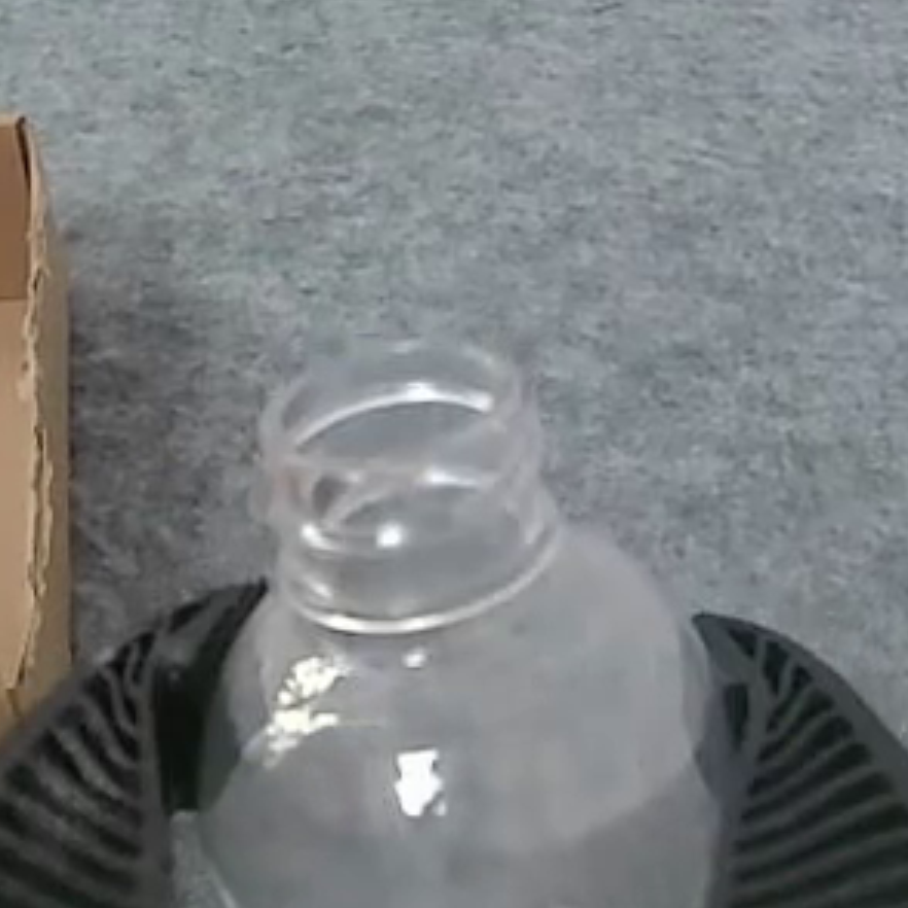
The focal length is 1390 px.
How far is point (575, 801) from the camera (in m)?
0.11
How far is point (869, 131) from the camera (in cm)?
42.4
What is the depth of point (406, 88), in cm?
43.1
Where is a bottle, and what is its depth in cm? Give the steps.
Position in the image: (458, 807)
Edges: (211, 714), (708, 714)
Size in pixels = 708 - 211 = 497 px
Real size ~ 4.1 cm
Depth = focal length * real size / size in pixels = 1390 * 4.1 / 497 = 11.5 cm
